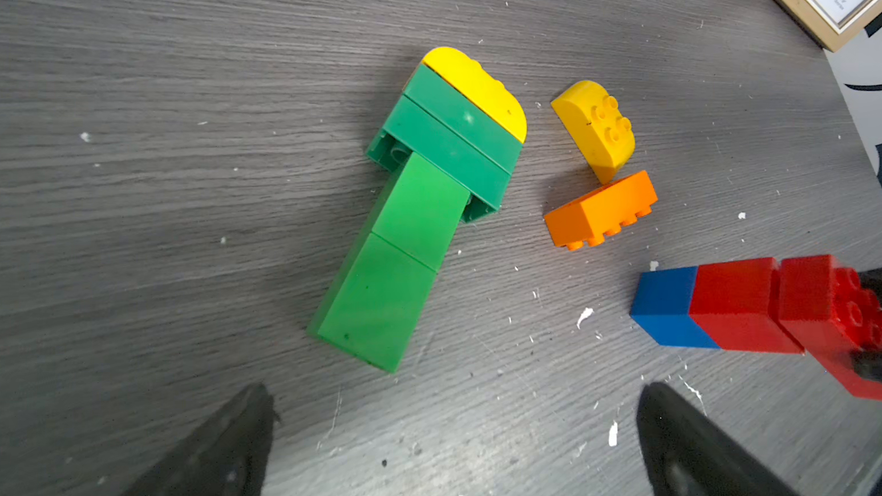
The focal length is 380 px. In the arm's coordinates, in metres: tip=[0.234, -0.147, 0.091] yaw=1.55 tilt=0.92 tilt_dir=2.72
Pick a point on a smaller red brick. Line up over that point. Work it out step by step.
Smaller red brick: pixel (739, 303)
Where the gripper would land: (363, 382)
Offset right in the picture ≈ 0.169 m
Offset up in the picture ≈ 0.032 m
Picture right, in the arm's axes = (cos(yaw), sin(yaw)) = (cos(1.55), sin(1.55)) = (0.021, 1.000)
Picture up, in the arm's axes = (-sin(yaw), cos(yaw)) = (-1.000, 0.021)
Move = offset right × picture right + offset up × picture up = 0.169 × (0.021, 1.000) + 0.032 × (-1.000, 0.021) = (-0.028, 0.170) m
Target = tip + move = (0.234, -0.147) + (-0.028, 0.170) = (0.206, 0.023) m
Length of the move = √((-0.028)² + 0.170²) = 0.172 m
Lined up before the move (within 0.02 m)? 0.172 ≥ 0.02, so no
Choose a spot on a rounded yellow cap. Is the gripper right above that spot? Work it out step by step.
Rounded yellow cap: pixel (474, 94)
Where the gripper would land: (363, 382)
Offset right in the picture ≈ 0.034 m
Offset up in the picture ≈ 0.119 m
Picture right, in the arm's axes = (cos(yaw), sin(yaw)) = (cos(1.55), sin(1.55)) = (0.021, 1.000)
Picture up, in the arm's axes = (-sin(yaw), cos(yaw)) = (-1.000, 0.021)
Move = offset right × picture right + offset up × picture up = 0.034 × (0.021, 1.000) + 0.119 × (-1.000, 0.021) = (-0.118, 0.036) m
Target = tip + move = (0.234, -0.147) + (-0.118, 0.036) = (0.116, -0.111) m
Length of the move = √((-0.118)² + 0.036²) = 0.123 m
Lined up (within 0.02 m)? 0.123 ≥ 0.02, so no
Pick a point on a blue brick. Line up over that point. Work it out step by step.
Blue brick: pixel (662, 306)
Where the gripper would land: (363, 382)
Offset right in the picture ≈ 0.169 m
Offset up in the picture ≈ 0.034 m
Picture right, in the arm's axes = (cos(yaw), sin(yaw)) = (cos(1.55), sin(1.55)) = (0.021, 1.000)
Picture up, in the arm's axes = (-sin(yaw), cos(yaw)) = (-1.000, 0.021)
Move = offset right × picture right + offset up × picture up = 0.169 × (0.021, 1.000) + 0.034 × (-1.000, 0.021) = (-0.030, 0.170) m
Target = tip + move = (0.234, -0.147) + (-0.030, 0.170) = (0.204, 0.023) m
Length of the move = √((-0.030)² + 0.170²) = 0.173 m
Lined up before the move (within 0.02 m)? 0.173 ≥ 0.02, so no
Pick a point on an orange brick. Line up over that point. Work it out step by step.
Orange brick: pixel (599, 212)
Where the gripper would land: (363, 382)
Offset right in the picture ≈ 0.111 m
Offset up in the picture ≈ 0.076 m
Picture right, in the arm's axes = (cos(yaw), sin(yaw)) = (cos(1.55), sin(1.55)) = (0.021, 1.000)
Picture up, in the arm's axes = (-sin(yaw), cos(yaw)) = (-1.000, 0.021)
Move = offset right × picture right + offset up × picture up = 0.111 × (0.021, 1.000) + 0.076 × (-1.000, 0.021) = (-0.074, 0.113) m
Target = tip + move = (0.234, -0.147) + (-0.074, 0.113) = (0.160, -0.034) m
Length of the move = √((-0.074)² + 0.113²) = 0.135 m
Lined up before the move (within 0.02 m)? 0.135 ≥ 0.02, so no
